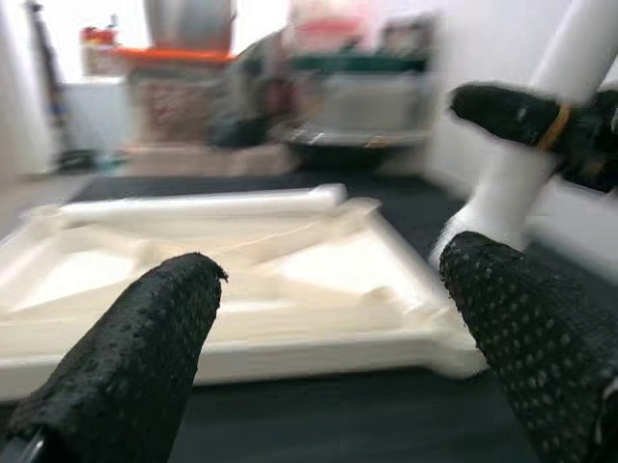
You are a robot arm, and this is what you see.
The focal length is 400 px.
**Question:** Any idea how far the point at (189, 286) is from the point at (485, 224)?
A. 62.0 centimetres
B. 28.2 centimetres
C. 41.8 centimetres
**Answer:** B

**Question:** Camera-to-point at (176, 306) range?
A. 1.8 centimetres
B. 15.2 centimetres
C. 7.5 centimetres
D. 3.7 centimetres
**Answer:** C

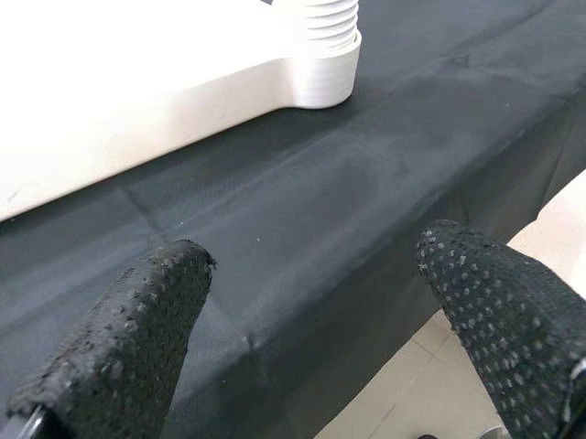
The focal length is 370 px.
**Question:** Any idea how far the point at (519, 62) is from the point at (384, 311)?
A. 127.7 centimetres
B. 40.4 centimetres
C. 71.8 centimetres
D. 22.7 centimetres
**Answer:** D

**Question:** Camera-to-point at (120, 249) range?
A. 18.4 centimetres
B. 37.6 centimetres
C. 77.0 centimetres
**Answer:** A

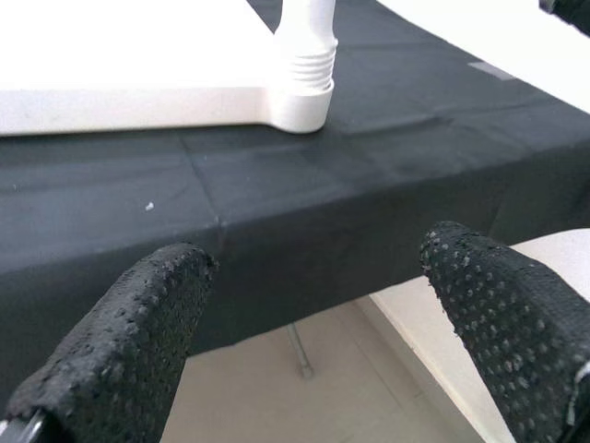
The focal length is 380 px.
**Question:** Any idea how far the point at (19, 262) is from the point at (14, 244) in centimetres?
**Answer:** 1.4 centimetres

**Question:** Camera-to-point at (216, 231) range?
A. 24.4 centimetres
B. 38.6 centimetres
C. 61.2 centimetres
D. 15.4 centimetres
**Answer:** A

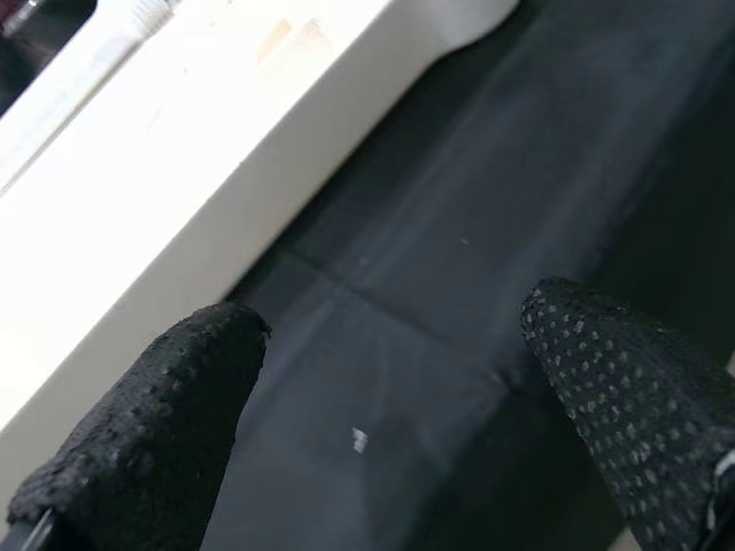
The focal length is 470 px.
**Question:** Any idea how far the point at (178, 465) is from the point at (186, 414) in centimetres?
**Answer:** 0.7 centimetres

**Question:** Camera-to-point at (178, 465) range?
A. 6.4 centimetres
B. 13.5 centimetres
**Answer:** A

